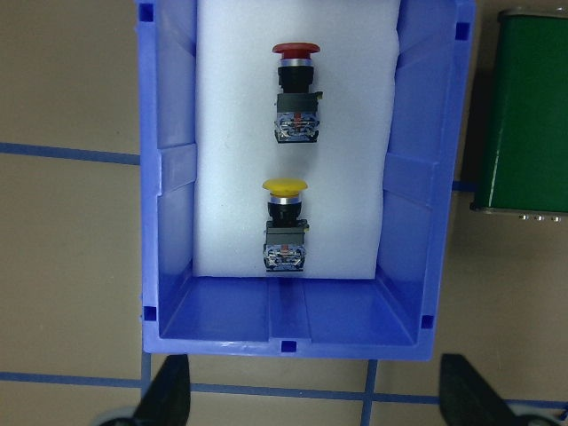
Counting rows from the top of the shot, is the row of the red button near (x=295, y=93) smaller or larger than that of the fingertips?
The row number is smaller for the red button near (x=295, y=93).
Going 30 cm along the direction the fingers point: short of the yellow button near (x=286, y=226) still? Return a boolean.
false
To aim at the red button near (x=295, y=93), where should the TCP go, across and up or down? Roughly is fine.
The offset is 1 cm to the left and 13 cm up.
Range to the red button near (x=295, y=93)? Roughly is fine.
33 cm or so.
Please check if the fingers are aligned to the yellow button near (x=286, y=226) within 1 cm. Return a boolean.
false
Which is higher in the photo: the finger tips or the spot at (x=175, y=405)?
In the photo, the finger tips appear higher than the spot at (x=175, y=405).
